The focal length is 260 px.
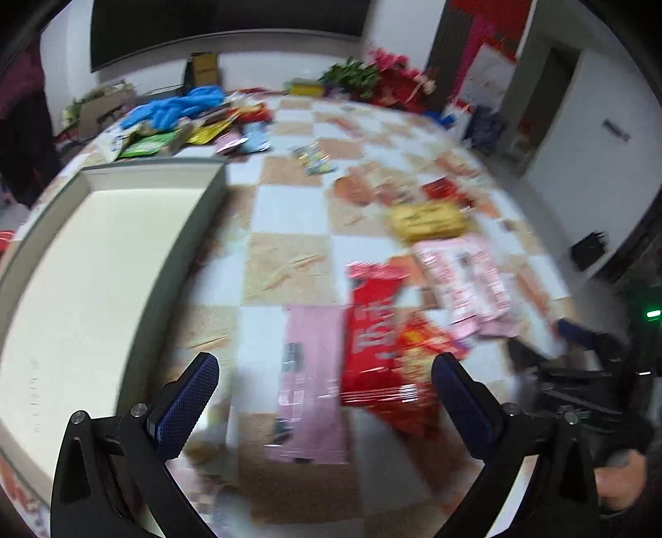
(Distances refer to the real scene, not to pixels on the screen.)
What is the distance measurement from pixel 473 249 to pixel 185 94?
1.56m

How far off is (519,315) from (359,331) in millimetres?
168

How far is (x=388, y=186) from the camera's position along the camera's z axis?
0.26 metres

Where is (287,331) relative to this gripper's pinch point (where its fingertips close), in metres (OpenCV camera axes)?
(-0.022, -0.005, 0.019)

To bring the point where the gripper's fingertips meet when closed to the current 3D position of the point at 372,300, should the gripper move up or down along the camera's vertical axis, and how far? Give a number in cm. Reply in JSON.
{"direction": "up", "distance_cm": 2.4}

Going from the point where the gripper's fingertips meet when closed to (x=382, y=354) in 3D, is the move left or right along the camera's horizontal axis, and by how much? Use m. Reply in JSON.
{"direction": "right", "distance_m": 0.034}

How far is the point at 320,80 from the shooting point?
1051mm

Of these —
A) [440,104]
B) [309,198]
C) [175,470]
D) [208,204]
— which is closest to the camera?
[175,470]

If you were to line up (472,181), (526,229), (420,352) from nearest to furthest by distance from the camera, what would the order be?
(420,352) < (526,229) < (472,181)

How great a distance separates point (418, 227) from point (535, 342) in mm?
159

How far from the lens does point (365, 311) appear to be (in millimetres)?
154

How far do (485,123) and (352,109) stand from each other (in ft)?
4.46

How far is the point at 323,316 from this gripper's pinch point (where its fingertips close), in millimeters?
32

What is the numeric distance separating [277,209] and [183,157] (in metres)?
0.10

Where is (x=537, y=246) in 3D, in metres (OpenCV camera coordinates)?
(0.299, -0.051, 0.261)

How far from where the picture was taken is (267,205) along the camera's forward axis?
0.21m

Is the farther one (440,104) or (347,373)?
(440,104)

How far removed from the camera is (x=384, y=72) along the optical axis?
1.01 metres

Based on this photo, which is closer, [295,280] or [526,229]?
[295,280]

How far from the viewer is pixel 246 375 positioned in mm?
130

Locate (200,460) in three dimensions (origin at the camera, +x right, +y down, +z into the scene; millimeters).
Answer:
(-65, 93, 97)

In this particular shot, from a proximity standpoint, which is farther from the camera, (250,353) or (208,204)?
(208,204)

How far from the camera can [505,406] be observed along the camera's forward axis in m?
0.06

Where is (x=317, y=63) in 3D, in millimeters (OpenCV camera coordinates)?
(-43, -1297, 1091)

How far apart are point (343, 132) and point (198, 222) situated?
0.28 m

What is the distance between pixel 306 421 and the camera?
121 millimetres

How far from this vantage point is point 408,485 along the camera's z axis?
4.08 inches
